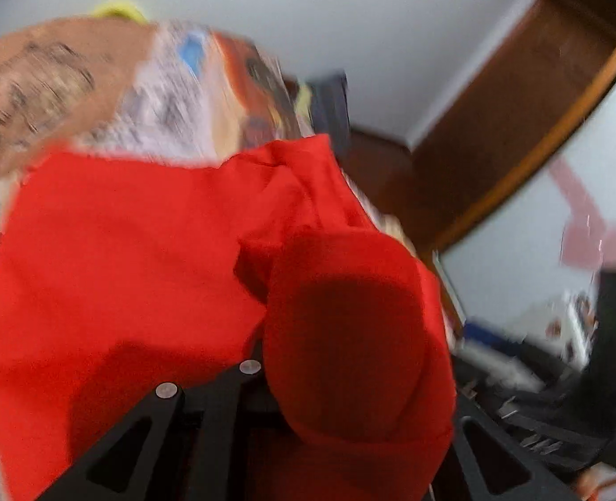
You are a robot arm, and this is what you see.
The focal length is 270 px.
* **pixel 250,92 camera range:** 0.430 m
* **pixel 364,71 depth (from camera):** 1.299 m
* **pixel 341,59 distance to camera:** 1.200 m
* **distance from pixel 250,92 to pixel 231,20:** 0.868 m
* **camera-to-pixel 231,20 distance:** 0.845 m
